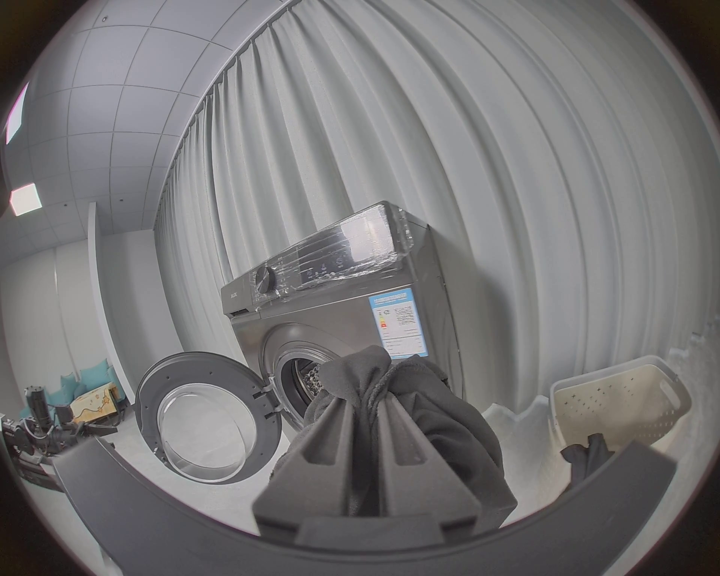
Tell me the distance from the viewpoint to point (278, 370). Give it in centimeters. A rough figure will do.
about 48 cm
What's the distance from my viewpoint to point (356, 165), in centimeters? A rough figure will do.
about 69 cm
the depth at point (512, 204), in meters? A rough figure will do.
about 0.48 m
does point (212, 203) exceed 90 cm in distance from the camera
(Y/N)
Y
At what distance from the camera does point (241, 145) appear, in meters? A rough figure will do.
about 0.92 m
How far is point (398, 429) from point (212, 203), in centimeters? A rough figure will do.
about 172 cm
